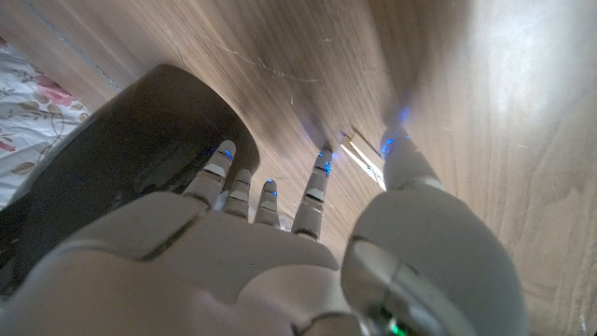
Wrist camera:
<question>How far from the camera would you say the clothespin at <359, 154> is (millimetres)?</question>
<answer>173</answer>
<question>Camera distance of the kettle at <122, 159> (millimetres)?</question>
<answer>171</answer>
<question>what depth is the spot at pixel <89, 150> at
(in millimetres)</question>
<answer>166</answer>
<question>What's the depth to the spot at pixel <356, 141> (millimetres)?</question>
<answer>163</answer>
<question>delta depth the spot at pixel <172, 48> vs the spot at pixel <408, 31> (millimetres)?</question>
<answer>86</answer>
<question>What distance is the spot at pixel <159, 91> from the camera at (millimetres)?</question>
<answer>191</answer>
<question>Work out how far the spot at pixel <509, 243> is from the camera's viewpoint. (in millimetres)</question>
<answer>169</answer>
